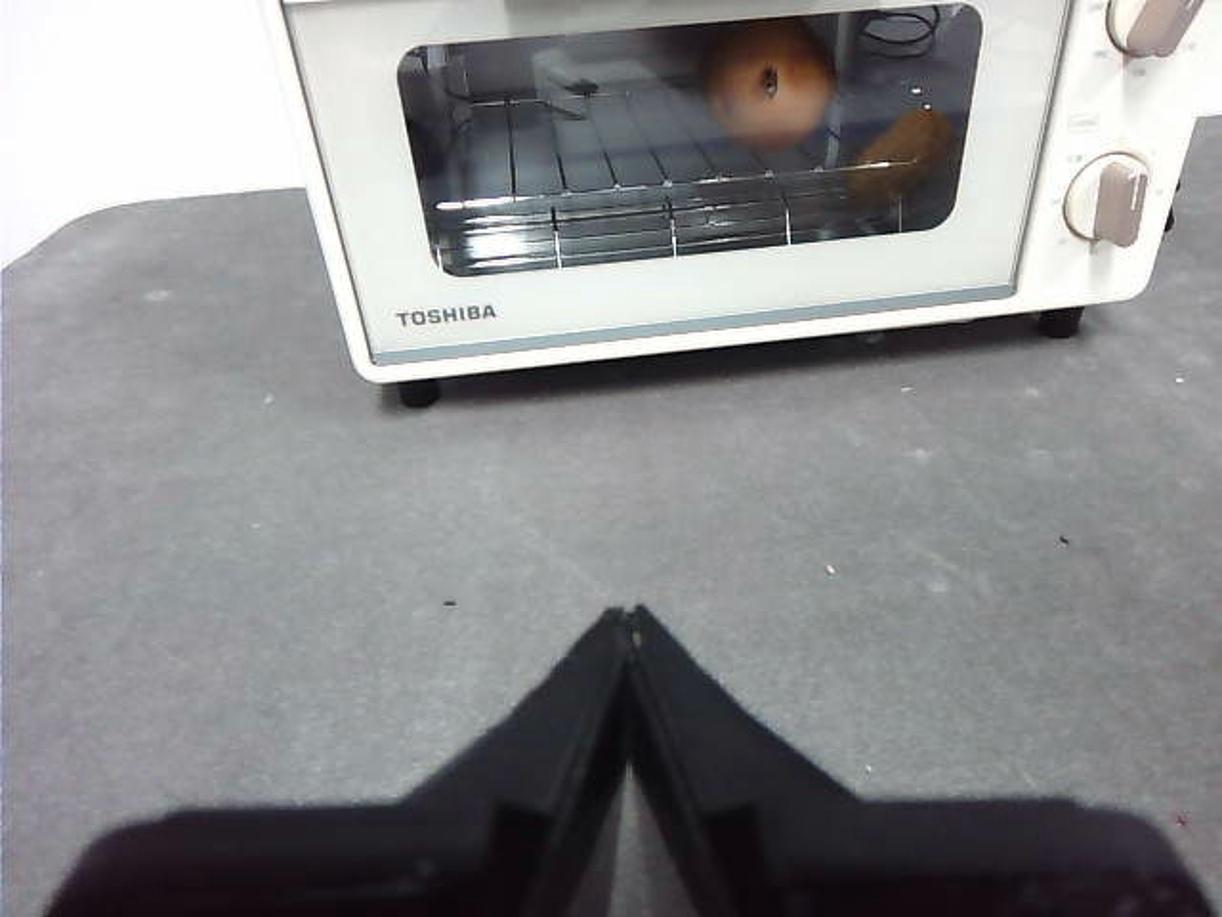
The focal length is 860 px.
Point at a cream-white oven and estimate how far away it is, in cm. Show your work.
Position in the image: (726, 287)
Opposite edges: (310, 204), (1173, 204)
Apparent size = 1173 - 310 = 863 px
True size ~ 35.8 cm
Depth = focal length * true size / apparent size = 860 * 35.8 / 863 = 35.7 cm
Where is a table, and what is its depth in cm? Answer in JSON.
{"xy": [231, 516], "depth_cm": 35.0}
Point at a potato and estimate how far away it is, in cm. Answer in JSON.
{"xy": [770, 83], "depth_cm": 34.0}
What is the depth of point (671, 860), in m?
0.090
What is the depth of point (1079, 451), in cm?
35.1
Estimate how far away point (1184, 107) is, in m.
0.348
